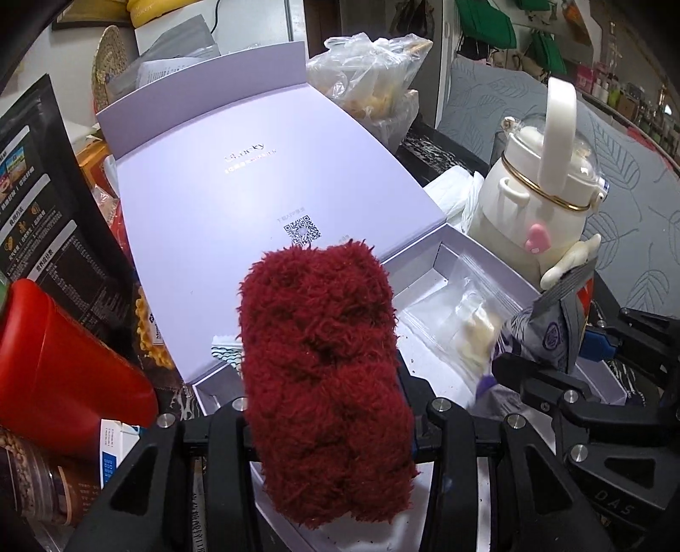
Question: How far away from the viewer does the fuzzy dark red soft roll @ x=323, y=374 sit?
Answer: 0.064 m

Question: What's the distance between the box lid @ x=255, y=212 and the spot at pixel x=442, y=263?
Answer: 0.162 m

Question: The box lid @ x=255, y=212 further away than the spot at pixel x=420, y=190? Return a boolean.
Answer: False

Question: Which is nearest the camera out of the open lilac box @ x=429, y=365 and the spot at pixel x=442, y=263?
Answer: The open lilac box @ x=429, y=365

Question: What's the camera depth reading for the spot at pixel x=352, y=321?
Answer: 0.074 m

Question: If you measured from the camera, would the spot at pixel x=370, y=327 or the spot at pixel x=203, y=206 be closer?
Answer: The spot at pixel x=370, y=327

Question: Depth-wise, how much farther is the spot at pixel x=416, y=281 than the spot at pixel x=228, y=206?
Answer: 0.065 m

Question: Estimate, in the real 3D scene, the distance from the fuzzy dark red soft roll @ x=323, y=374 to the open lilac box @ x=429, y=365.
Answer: 0.143 m

